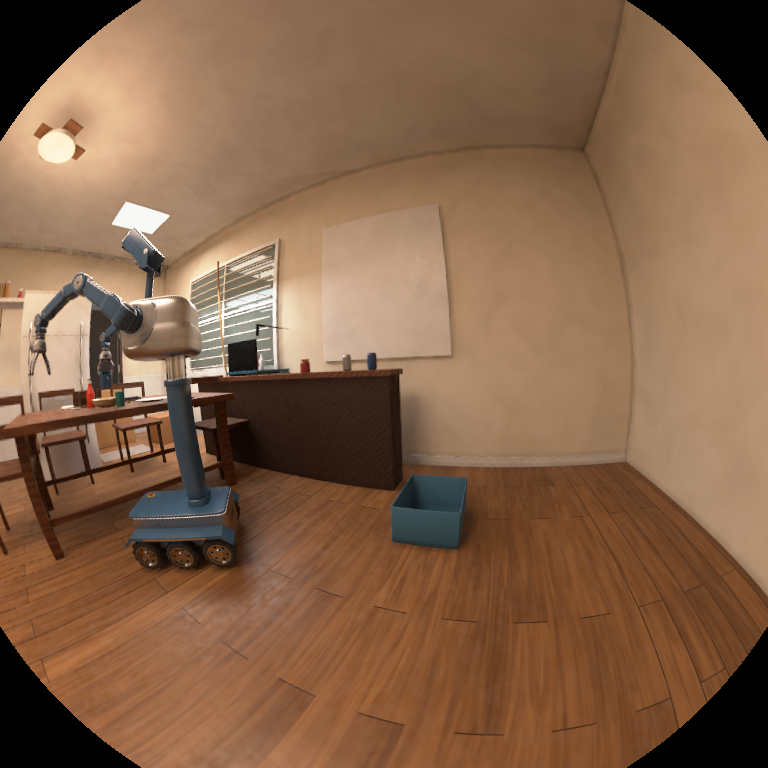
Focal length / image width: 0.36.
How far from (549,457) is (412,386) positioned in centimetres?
134.4

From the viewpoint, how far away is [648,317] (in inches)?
52.29

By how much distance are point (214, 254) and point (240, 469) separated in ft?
10.138

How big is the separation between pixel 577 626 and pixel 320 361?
2.706m

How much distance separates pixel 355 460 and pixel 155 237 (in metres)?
4.315

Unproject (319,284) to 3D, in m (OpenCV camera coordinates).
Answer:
(-0.648, -0.999, 2.575)

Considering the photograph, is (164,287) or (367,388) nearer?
(367,388)

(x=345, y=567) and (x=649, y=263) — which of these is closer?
(x=345, y=567)

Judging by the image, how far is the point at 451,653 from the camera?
0.542 meters

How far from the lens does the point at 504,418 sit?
208.3 centimetres

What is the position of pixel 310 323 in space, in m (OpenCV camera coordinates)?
(-0.740, -0.609, 2.642)

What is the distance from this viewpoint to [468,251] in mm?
2062

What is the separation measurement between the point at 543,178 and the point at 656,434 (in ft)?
7.765

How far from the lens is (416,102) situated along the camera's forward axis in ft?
4.452

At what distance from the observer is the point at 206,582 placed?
796 mm

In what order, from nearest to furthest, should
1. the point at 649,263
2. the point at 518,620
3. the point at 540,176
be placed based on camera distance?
1. the point at 518,620
2. the point at 649,263
3. the point at 540,176

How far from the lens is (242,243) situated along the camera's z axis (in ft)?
9.683

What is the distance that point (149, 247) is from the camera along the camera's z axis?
0.855 m

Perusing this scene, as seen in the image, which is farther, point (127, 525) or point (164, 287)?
point (164, 287)

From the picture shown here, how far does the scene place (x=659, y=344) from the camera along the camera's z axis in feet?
4.008

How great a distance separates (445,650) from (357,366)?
2228mm

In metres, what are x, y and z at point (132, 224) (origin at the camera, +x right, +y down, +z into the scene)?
(-3.370, -2.137, 2.091)

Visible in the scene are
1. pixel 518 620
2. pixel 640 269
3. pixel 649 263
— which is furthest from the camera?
pixel 640 269
